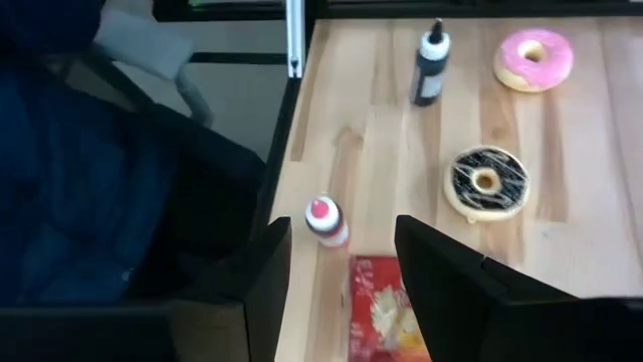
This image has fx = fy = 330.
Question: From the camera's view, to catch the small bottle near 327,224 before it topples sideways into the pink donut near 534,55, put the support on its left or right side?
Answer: Right.

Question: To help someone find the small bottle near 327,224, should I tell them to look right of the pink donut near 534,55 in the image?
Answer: No.

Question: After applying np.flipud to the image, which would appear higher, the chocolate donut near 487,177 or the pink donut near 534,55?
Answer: The chocolate donut.

